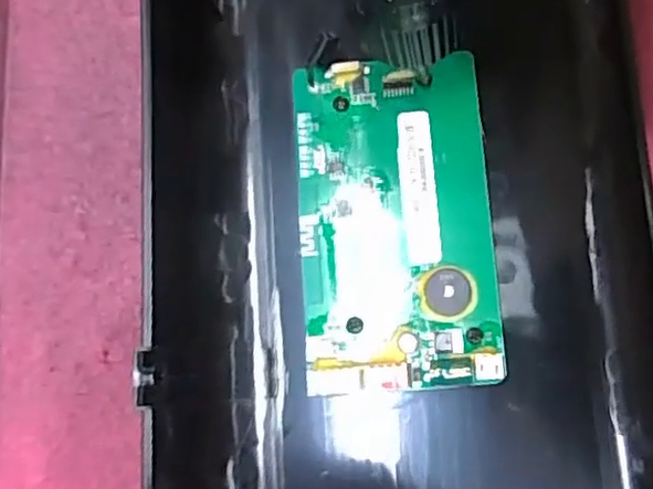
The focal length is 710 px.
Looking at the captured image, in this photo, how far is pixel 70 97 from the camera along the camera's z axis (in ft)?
0.865

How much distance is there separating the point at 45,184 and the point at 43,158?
0.033 feet

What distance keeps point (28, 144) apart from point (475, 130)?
154 mm

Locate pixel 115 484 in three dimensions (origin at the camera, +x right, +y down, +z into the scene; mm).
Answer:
(-63, 74, 231)

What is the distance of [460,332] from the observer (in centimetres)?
21.2

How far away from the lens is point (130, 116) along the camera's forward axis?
0.255 m

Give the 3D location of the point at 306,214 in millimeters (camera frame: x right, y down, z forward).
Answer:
(-5, -10, 229)

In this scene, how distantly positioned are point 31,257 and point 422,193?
13.2 centimetres

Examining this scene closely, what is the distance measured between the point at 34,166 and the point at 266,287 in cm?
9.3

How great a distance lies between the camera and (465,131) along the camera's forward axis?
22.5cm

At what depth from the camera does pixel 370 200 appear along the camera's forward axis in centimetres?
22.5

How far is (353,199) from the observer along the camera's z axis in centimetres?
22.6

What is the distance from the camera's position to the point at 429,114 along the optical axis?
0.741 ft

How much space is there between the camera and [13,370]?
245mm

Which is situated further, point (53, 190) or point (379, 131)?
point (53, 190)

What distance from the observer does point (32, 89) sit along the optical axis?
0.267 meters

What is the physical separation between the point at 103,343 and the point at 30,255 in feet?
0.133

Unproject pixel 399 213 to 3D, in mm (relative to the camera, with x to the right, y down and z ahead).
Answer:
(24, -10, 222)
